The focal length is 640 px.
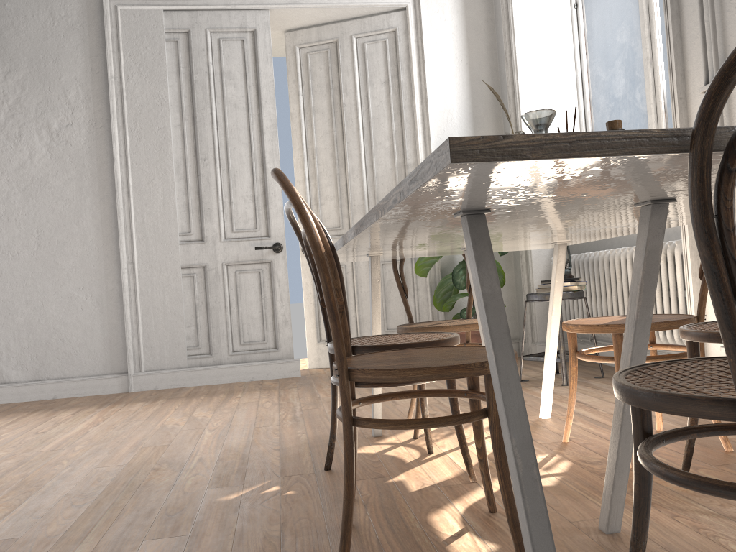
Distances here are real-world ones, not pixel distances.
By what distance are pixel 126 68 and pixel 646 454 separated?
4721 millimetres

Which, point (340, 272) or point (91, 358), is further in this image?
point (91, 358)

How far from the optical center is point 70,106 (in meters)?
4.65

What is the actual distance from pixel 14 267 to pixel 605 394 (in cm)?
403

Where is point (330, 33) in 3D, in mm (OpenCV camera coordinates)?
(-302, -2022, 5194)

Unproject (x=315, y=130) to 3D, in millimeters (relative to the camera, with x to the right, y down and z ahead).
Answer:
(-436, -1246, 5259)

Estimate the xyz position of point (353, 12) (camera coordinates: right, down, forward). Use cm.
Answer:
(-11, -214, 507)

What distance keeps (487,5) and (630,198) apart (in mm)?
4486

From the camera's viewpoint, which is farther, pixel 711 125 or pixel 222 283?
pixel 222 283

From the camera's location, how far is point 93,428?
131 inches

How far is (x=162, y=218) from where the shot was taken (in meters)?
4.72

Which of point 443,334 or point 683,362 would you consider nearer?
point 683,362

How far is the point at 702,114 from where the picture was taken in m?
0.71

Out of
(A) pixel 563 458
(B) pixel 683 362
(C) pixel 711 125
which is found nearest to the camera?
(C) pixel 711 125

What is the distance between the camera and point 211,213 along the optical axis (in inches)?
189

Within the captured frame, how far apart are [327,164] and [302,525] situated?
3878 mm

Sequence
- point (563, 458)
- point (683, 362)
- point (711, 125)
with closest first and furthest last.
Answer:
point (711, 125) → point (683, 362) → point (563, 458)

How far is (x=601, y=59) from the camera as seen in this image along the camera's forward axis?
452cm

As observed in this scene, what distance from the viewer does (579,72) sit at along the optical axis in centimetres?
478

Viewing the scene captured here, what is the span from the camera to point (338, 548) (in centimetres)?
154

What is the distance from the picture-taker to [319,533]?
1.64 meters

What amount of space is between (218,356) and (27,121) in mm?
2185

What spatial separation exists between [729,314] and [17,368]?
4.84 meters
